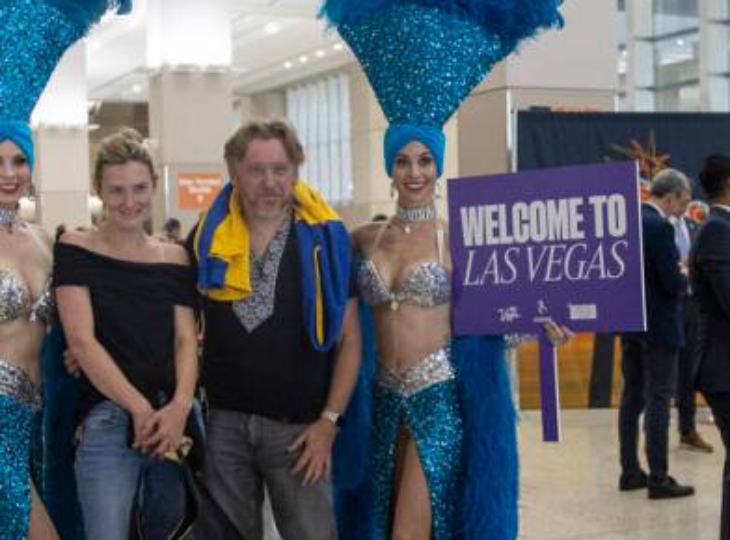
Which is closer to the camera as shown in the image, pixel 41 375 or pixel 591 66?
pixel 41 375

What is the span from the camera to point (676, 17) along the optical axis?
16627 millimetres

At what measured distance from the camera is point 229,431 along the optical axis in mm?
3526

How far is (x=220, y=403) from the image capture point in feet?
11.6

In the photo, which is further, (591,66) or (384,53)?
(591,66)

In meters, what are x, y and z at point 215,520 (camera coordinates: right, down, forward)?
(-0.36, 0.60, 3.32)

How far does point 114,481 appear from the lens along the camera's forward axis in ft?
10.9

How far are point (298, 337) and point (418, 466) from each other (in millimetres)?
453

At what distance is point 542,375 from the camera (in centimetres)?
377

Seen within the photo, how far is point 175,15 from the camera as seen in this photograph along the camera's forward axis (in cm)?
1401

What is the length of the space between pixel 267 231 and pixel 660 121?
599 centimetres

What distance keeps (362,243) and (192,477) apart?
30.7 inches

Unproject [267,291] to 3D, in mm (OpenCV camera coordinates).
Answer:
(-239, 55, 3495)

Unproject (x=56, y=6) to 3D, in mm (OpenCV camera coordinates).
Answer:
(-753, -645, 3617)

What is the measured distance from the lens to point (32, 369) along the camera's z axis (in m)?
3.42

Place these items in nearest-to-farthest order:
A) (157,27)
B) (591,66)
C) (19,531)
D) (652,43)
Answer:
(19,531)
(591,66)
(157,27)
(652,43)

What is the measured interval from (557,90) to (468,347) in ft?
18.3

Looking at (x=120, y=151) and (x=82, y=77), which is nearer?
(x=120, y=151)

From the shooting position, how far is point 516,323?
3.55 metres

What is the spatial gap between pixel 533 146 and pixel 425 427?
5203 millimetres

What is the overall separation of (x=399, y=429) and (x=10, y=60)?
130cm

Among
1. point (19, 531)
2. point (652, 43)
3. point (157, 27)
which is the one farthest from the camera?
point (652, 43)

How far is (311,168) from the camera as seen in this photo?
2926cm
